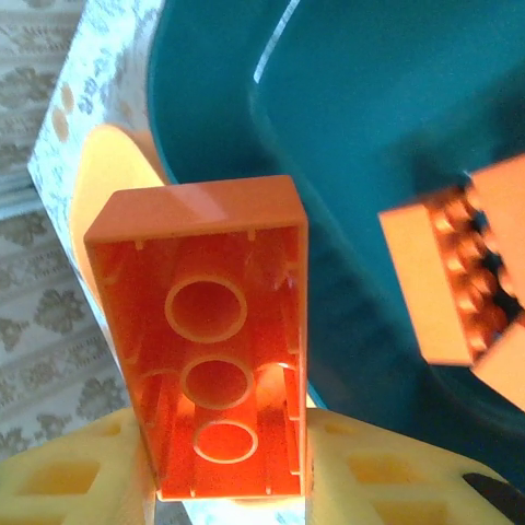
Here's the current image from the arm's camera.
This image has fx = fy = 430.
Prompt: In camera depth, does carrying the teal bowl at <374, 101> to the orange lego brick at <199, 265> take it farther from the lens or closer to the lens?
(1) farther
(2) closer
Response: (2)

Prompt: Seen in the photo, is the teal bowl at <374, 101> positioned left or right of the orange lego brick at <199, 265>?
(1) left
(2) right
Response: (2)

Prompt: Does the orange lego brick at <199, 265> measure more than 3 inches in width?
(1) Yes
(2) No
Response: (2)

